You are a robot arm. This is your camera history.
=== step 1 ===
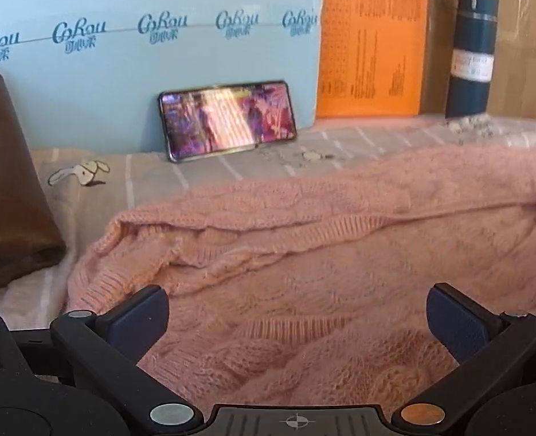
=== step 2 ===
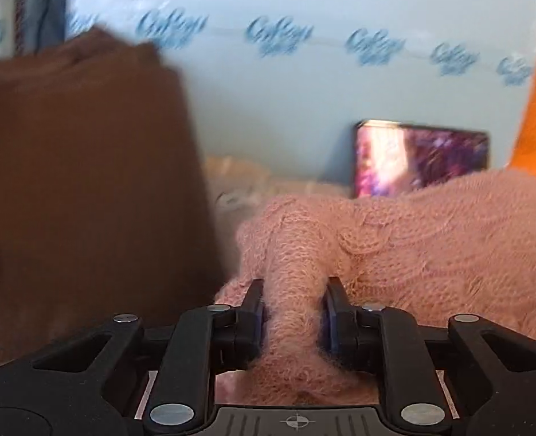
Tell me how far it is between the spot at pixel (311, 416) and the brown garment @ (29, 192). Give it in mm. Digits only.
196

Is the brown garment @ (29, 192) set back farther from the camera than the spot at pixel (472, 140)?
no

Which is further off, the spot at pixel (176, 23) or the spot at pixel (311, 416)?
spot at pixel (176, 23)

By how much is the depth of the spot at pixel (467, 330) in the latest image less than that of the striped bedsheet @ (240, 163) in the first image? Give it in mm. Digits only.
318

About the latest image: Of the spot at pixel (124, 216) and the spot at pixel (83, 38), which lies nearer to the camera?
spot at pixel (124, 216)

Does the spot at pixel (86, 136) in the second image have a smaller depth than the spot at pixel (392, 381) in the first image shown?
no

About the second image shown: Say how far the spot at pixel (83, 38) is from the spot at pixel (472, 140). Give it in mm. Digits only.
372

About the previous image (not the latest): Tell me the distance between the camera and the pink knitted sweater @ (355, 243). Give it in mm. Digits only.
267

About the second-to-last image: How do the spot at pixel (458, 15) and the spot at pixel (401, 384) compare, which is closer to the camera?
spot at pixel (401, 384)

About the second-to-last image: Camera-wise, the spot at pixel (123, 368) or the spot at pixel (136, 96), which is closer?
spot at pixel (123, 368)

